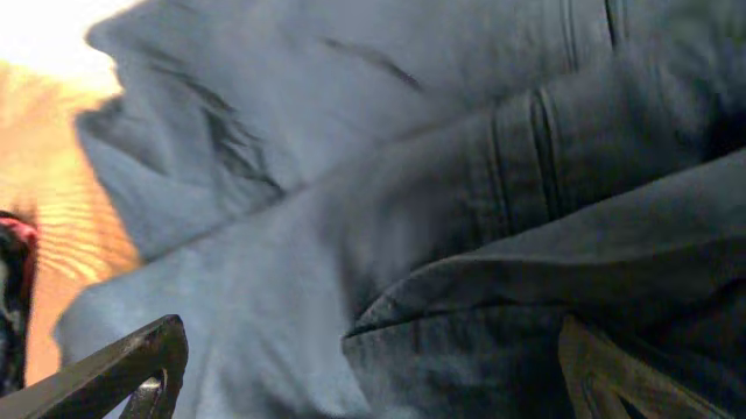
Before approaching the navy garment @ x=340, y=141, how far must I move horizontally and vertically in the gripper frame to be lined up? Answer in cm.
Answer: left: 1.5 centimeters; up: 2.4 centimeters
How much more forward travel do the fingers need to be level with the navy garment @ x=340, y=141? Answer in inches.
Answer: 4.3 inches
